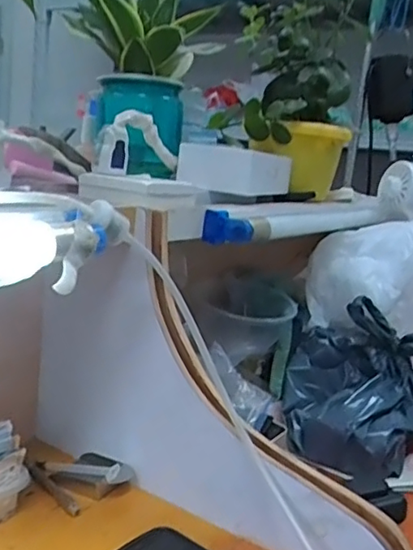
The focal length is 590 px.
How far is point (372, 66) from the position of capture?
1091mm

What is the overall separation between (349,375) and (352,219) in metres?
0.293

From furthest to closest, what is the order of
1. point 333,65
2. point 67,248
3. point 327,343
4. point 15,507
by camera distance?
point 333,65
point 327,343
point 15,507
point 67,248

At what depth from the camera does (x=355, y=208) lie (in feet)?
3.092

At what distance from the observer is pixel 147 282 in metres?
0.507

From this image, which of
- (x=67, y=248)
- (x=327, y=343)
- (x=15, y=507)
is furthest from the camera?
(x=327, y=343)

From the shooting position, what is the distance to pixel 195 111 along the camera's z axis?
0.737 meters

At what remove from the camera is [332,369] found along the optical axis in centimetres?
72.3

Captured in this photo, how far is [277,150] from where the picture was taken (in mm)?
835

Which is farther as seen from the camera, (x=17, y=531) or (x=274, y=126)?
(x=274, y=126)

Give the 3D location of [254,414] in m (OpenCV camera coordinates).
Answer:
(0.046, 0.134, 0.570)

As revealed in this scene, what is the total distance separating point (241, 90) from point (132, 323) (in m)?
1.899

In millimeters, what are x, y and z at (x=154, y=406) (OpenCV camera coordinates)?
(-47, 118, 532)

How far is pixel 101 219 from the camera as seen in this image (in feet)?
1.445

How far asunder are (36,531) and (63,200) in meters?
0.267

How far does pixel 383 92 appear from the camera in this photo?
1159 millimetres

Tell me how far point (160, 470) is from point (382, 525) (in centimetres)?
19.8

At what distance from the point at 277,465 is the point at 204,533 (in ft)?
0.273

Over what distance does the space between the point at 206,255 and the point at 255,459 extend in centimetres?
42.5

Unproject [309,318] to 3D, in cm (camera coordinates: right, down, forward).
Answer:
(14.6, 6.1, 83.8)

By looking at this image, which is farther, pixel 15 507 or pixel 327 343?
pixel 327 343

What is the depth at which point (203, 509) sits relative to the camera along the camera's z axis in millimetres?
523
